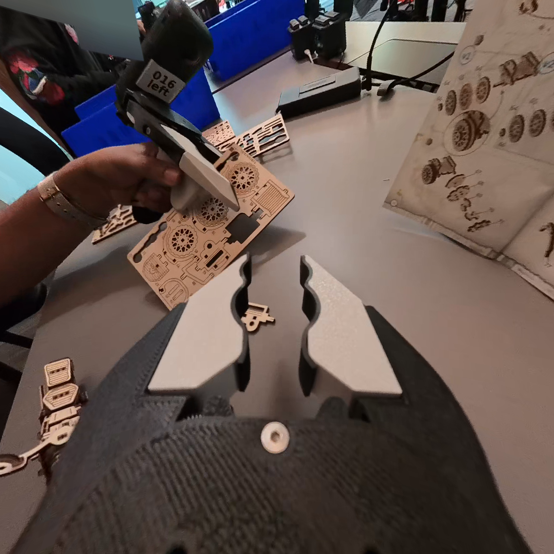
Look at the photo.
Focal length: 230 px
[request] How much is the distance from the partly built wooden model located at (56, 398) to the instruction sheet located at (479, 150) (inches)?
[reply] They're about 13.1 inches apart.
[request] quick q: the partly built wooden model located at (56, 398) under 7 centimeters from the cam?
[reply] No.
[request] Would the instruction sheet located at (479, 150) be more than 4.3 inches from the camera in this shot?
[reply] Yes.
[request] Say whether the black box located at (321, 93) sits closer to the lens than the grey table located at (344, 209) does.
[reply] No.
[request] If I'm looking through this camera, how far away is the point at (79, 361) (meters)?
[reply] Depth: 0.234 meters.
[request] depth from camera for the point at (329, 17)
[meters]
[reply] 0.452 meters.
